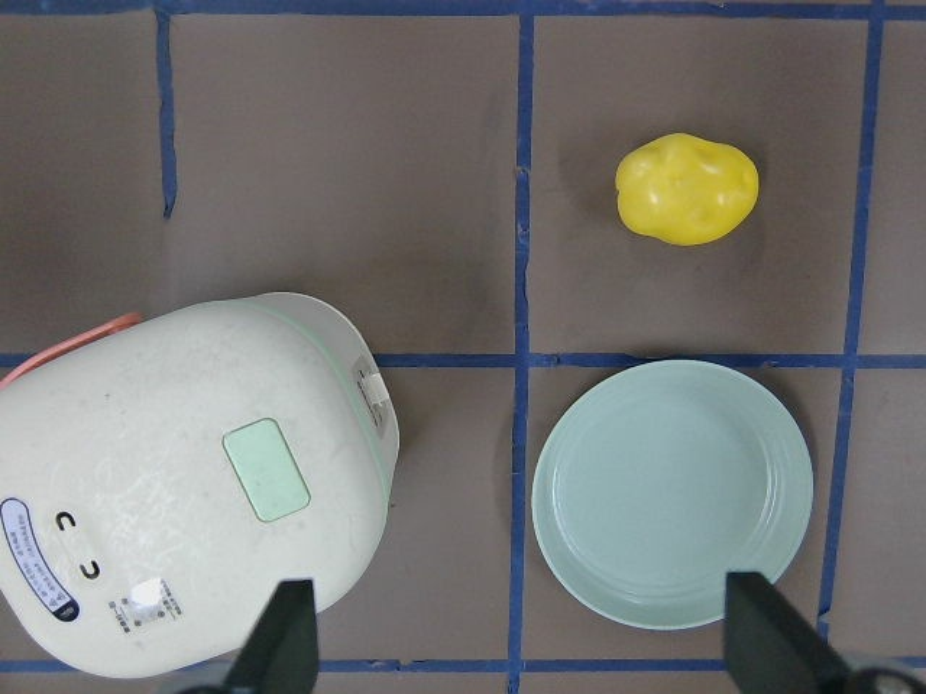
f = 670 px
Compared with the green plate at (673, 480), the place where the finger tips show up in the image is lower.
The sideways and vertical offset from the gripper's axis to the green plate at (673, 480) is 14.1cm right and 7.2cm down.
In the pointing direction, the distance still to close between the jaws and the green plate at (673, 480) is 33.2cm.
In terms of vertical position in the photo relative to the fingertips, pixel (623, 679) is further down.
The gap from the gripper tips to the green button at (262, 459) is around 17.6cm.
